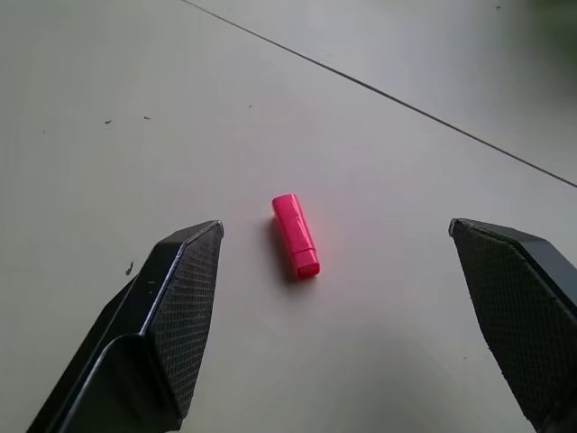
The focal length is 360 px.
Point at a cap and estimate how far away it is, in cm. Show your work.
Position in the image: (297, 236)
Edges: (283, 195), (308, 278)
Span in the image = sqrt((308 - 283)^2 + (278 - 195)^2) = 87 px
True span ≈ 3.4 cm
Depth = focal length * true span / span in the image = 360 * 3.4 / 87 = 14.1 cm
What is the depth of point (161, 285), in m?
0.064
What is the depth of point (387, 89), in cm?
19.5
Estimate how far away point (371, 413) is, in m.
0.095
